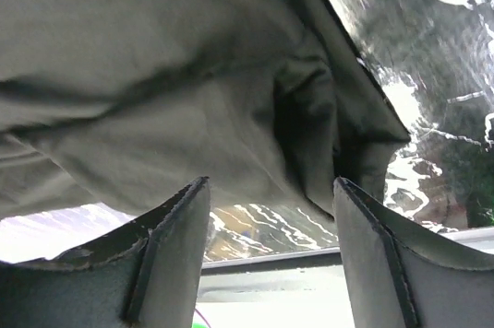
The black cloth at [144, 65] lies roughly 0.09m from the fingertips.
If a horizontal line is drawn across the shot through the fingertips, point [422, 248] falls below it.
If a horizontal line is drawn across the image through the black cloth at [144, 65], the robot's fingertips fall below it.
